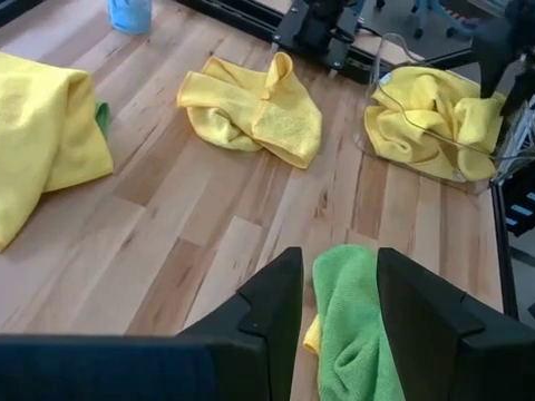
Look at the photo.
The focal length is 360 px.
### How far must the jaws travel forward to reach the level of the green towel at (357, 367)?
around 151 mm

### How much do I need to move up or down, in my own frame, to center the gripper on the green towel at (357, 367)?
down 187 mm

### Estimate the left/right move needed to align the gripper with the green towel at (357, 367).
right 30 mm

